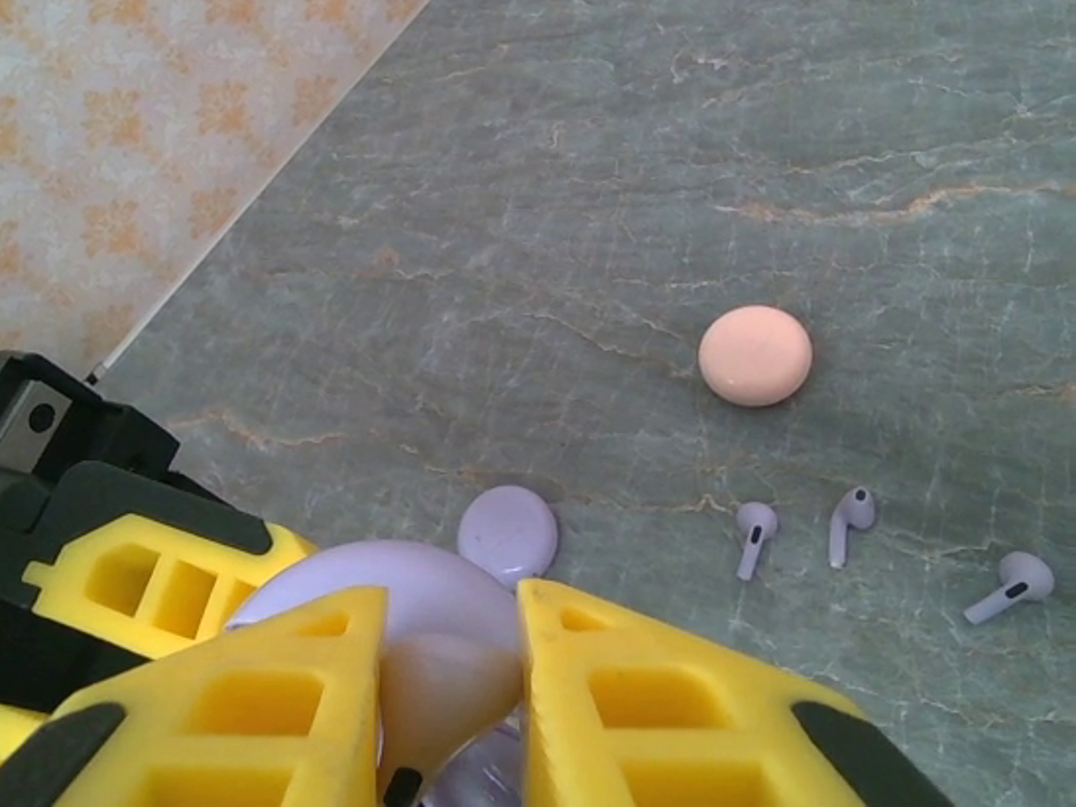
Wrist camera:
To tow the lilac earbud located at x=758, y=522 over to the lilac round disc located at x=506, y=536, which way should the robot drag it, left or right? left
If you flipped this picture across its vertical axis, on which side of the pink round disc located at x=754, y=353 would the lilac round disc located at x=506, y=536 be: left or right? right
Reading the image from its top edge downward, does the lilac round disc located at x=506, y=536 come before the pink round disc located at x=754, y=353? no
